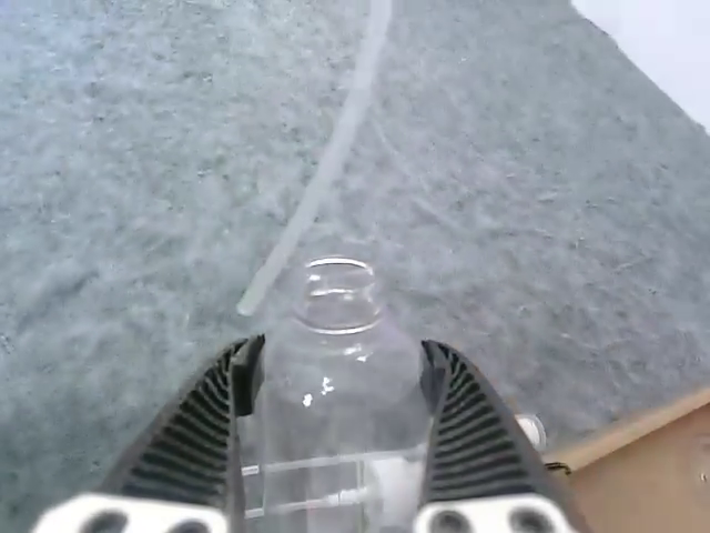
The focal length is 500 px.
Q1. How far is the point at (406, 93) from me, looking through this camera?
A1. 0.339 m

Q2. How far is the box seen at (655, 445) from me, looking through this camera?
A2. 0.247 m

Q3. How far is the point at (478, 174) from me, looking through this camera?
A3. 0.317 m

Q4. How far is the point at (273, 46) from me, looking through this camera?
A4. 0.334 m

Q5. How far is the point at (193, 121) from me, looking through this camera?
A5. 0.285 m

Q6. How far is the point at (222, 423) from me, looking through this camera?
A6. 0.095 m

